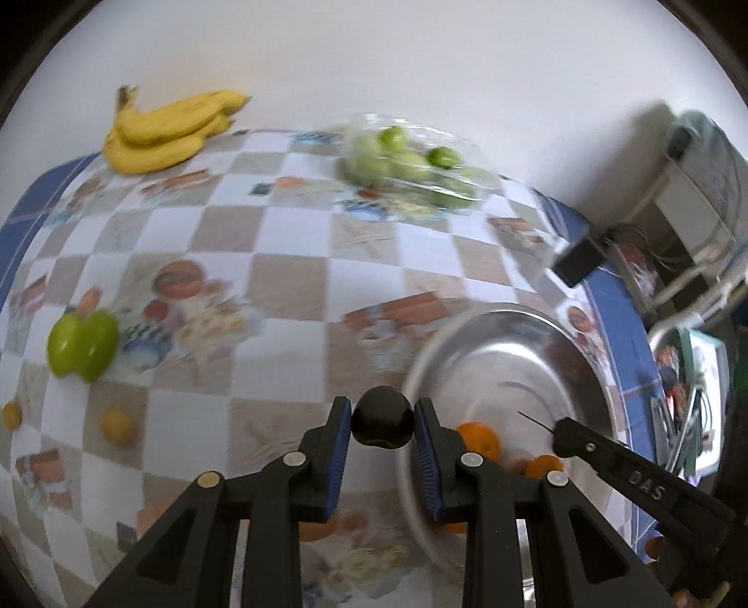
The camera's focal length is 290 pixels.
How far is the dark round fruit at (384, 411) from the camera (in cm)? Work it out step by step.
Real span ≈ 2.8 cm
Endpoints: (379, 447), (388, 386)
Span in pixels = √((388 − 379)² + (447 − 386)²) = 62 px
Depth = focal length × real span ÷ span in pixels = 290 × 2.8 ÷ 62 = 13.1 cm
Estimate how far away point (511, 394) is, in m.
0.230
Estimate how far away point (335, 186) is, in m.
0.293
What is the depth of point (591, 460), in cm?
12.1
